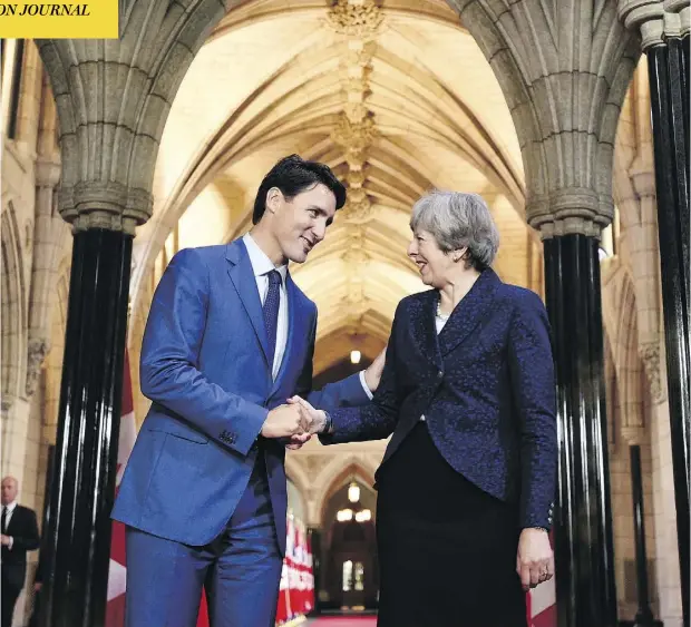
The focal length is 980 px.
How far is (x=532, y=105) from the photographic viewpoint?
25.1 feet

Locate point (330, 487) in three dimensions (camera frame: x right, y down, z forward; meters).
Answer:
(-0.42, 4.85, 27.39)

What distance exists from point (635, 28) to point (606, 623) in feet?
12.5

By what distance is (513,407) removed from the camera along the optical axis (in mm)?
2121

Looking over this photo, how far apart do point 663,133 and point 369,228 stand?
15.7 m

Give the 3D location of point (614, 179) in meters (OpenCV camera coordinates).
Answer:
(3.46, -1.72, 12.60)

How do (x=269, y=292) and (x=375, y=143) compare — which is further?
(x=375, y=143)

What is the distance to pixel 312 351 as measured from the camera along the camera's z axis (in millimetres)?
2551

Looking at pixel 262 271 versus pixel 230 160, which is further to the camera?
pixel 230 160

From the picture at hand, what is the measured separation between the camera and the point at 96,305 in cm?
729

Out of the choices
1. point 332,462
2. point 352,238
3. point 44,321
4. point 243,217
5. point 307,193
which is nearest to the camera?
point 307,193

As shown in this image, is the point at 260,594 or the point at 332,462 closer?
the point at 260,594

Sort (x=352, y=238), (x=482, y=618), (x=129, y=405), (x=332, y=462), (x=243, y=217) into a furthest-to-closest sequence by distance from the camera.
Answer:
(x=332, y=462) → (x=352, y=238) → (x=243, y=217) → (x=129, y=405) → (x=482, y=618)

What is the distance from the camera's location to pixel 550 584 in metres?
6.47

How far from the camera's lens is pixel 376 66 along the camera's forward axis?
14484 millimetres

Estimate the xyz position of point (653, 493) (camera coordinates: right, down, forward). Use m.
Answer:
(4.50, 2.63, 14.32)

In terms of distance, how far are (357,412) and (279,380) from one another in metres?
0.20

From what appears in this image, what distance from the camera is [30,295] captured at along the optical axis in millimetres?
12141

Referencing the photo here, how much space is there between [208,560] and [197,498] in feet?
0.52

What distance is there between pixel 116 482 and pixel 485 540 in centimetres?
536

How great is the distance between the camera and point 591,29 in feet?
24.2

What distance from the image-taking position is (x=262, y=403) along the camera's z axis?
7.55 ft

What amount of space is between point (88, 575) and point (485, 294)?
17.2 feet
